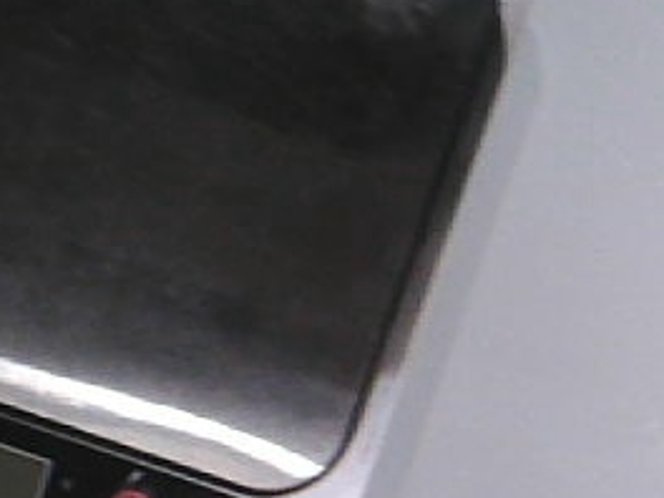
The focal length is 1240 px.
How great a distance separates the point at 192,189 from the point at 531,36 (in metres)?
0.097

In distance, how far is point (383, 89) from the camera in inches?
11.26

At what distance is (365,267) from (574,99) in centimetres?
7.5

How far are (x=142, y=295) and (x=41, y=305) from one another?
25 millimetres

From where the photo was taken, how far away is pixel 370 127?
286 millimetres

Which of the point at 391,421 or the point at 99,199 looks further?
the point at 391,421

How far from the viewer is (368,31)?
0.939 feet

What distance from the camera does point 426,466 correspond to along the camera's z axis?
0.319 metres

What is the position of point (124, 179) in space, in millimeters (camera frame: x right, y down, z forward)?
(-49, -16, 293)

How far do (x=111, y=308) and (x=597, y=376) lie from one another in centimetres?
12.3

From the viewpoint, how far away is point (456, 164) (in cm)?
28.8

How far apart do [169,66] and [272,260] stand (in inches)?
2.02

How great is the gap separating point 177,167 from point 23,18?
5.0 centimetres

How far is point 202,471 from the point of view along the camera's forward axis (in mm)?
292

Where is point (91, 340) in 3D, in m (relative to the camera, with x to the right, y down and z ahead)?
(-0.057, 0.022, 0.294)

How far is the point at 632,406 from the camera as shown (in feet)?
1.029

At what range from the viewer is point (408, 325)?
0.952 feet

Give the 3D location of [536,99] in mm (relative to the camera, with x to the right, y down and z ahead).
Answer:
(52, -38, 318)

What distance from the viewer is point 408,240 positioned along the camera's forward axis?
0.285 m

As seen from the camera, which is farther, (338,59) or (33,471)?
(33,471)
